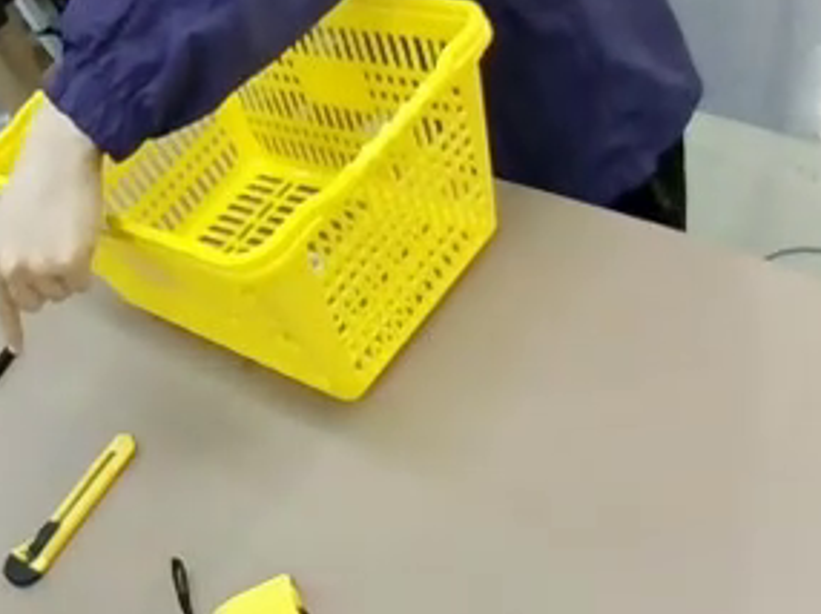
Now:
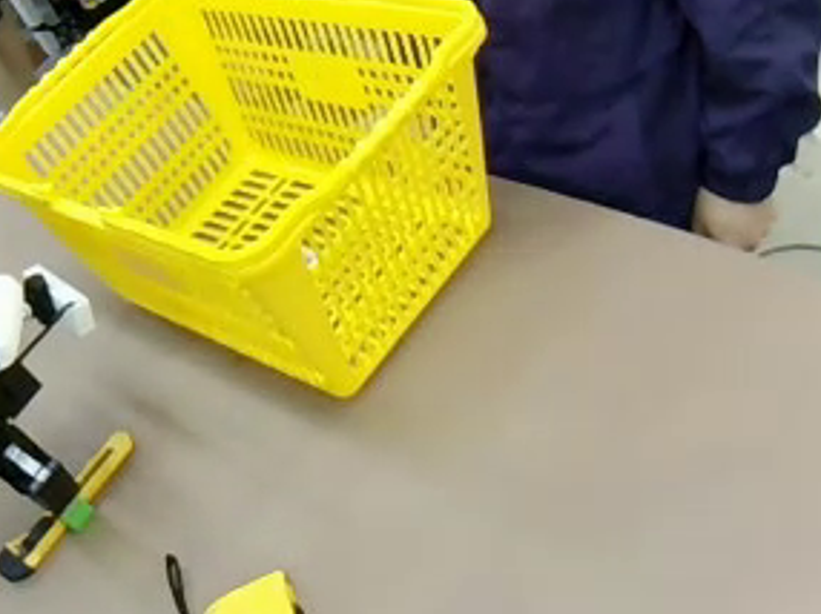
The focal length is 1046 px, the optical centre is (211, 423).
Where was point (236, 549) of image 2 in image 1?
[242, 552]
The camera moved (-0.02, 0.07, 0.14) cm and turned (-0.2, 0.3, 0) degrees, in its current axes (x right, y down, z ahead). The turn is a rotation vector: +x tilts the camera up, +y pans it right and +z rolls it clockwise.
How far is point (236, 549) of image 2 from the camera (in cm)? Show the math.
Match in image 1: (242, 552)
Lens distortion: small
Without the rotation = (242, 552) rotated by (0.2, -0.3, 0) degrees = (237, 548)
Parallax in x = 237 − 236 = 1 px, too small to triangulate
Estimated depth ≈ 76.2 cm
